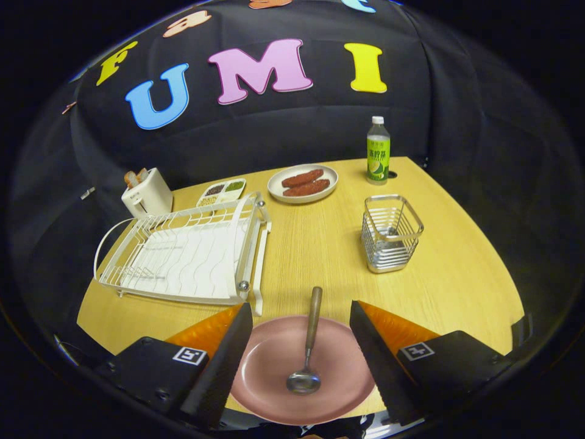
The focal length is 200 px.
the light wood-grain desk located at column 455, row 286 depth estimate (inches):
9.0
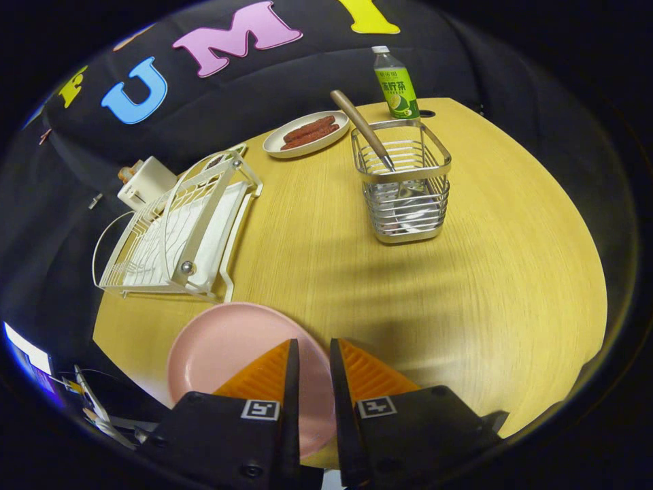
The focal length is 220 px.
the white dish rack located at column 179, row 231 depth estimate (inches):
16.5
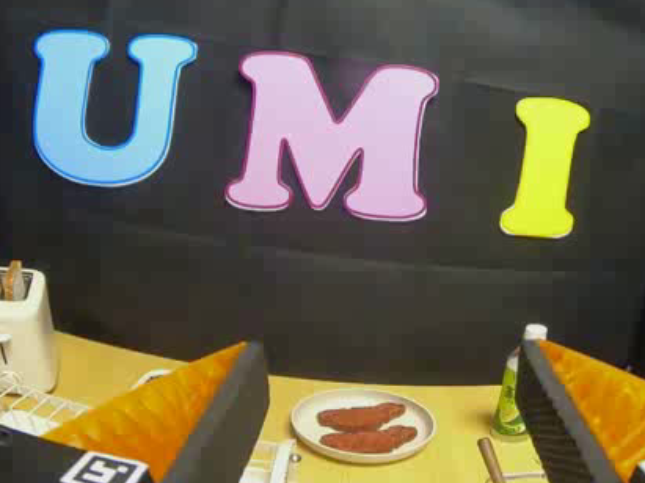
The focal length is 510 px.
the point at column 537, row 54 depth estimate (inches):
33.2
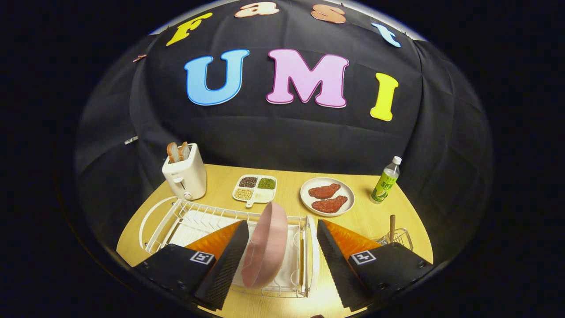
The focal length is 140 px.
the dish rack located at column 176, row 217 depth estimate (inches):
14.2
